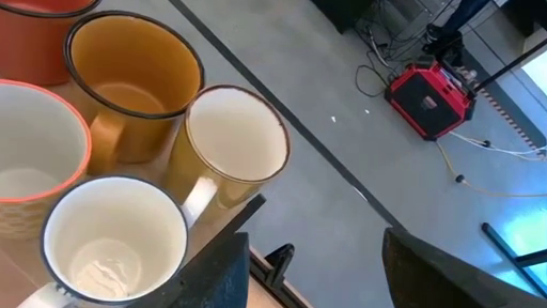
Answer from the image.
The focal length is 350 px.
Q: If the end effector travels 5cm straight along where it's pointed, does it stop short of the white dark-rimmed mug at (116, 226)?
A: Yes.
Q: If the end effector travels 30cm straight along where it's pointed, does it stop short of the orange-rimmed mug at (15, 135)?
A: No.
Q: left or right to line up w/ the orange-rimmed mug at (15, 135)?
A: For the orange-rimmed mug at (15, 135), it's left.
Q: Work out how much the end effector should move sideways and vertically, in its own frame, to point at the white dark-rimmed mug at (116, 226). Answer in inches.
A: The gripper should go 5.2in to the left and 2.1in down.
